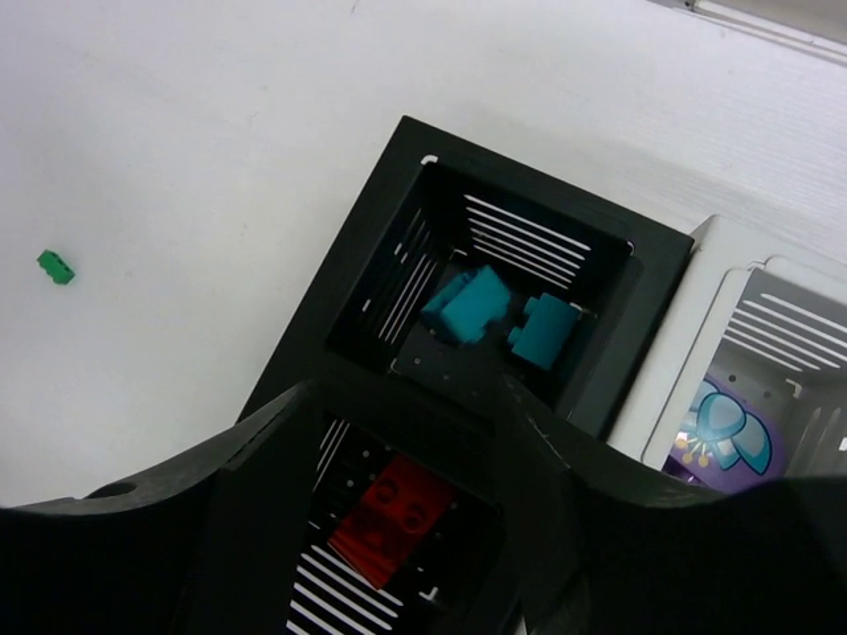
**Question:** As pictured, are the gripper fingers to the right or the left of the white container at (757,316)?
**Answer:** left

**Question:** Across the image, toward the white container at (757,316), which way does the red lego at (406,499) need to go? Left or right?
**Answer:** right

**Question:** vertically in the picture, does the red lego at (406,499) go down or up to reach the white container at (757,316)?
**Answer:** up

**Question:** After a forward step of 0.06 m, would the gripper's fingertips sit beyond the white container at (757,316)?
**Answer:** yes

